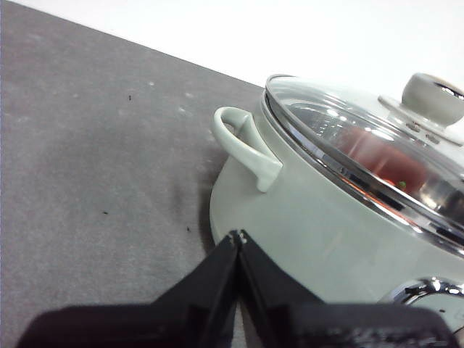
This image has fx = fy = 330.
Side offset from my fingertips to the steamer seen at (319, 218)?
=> 4.8 centimetres to the right
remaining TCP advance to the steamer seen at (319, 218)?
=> 5.7 centimetres
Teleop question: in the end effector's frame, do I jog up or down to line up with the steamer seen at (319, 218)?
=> down
